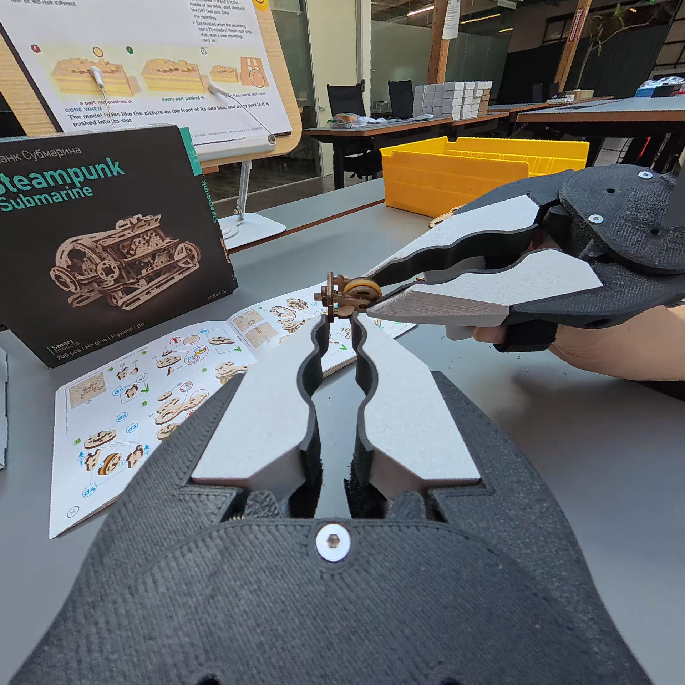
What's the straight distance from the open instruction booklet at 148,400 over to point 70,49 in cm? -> The segment joining the open instruction booklet at 148,400 and point 70,49 has a length of 39.3 cm.
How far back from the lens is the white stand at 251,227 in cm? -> The camera's distance to the white stand at 251,227 comes out to 55.2 cm.
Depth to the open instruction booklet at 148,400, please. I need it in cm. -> The picture puts the open instruction booklet at 148,400 at a depth of 22.8 cm.
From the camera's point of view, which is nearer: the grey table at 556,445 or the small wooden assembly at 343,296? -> Of the small wooden assembly at 343,296 and the grey table at 556,445, the one nearer the lens is the small wooden assembly.
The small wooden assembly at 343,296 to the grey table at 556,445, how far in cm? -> The distance from the small wooden assembly at 343,296 to the grey table at 556,445 is 17.4 cm.
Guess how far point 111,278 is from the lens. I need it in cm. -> The distance from the camera to point 111,278 is 27.3 cm.
